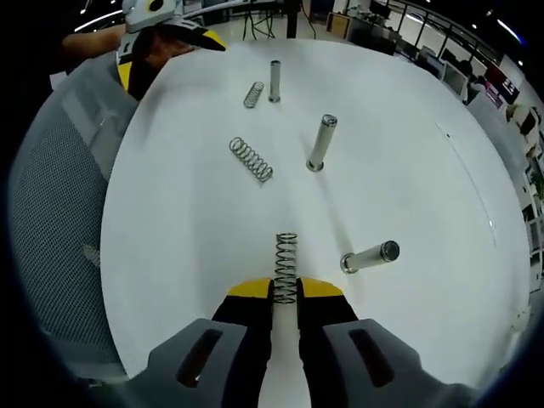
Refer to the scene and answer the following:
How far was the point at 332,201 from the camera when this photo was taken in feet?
0.50

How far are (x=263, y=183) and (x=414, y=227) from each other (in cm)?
15.6

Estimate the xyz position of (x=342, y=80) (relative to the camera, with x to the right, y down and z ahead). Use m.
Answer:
(0.117, -0.222, 0.263)

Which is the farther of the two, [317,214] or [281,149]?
[281,149]

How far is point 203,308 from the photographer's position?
0.356ft

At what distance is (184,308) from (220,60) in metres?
0.44

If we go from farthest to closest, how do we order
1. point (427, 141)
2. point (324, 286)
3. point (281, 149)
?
point (427, 141)
point (281, 149)
point (324, 286)

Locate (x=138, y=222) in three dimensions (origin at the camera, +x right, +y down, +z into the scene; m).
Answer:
(-0.134, 0.020, 0.134)

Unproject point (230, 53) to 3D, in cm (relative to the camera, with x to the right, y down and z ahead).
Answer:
(-11.9, -36.4, 32.1)

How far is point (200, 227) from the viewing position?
136 millimetres

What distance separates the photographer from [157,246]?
12.6 centimetres

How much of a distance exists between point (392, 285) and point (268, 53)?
0.47 meters

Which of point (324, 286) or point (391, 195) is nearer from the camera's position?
point (324, 286)

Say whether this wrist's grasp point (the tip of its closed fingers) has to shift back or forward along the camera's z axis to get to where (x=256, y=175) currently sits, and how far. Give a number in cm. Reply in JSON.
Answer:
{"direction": "forward", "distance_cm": 3.2}

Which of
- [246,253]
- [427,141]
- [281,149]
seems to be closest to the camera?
[246,253]

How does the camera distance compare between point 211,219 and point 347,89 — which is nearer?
point 211,219

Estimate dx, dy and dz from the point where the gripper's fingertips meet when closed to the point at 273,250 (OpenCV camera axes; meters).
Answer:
(-0.008, -0.025, 0.006)

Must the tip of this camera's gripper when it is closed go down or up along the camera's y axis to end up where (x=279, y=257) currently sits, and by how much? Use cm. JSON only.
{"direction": "up", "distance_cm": 2.0}

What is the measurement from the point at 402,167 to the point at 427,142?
0.378 feet

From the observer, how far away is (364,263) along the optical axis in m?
0.10

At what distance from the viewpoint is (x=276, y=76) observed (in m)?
0.18

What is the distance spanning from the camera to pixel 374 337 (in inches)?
1.72

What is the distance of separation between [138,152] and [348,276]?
0.27 m

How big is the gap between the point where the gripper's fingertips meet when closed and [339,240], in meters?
0.06

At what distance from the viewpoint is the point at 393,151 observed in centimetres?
18.6

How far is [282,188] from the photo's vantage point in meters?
0.15

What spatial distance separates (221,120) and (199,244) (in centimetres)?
14.6
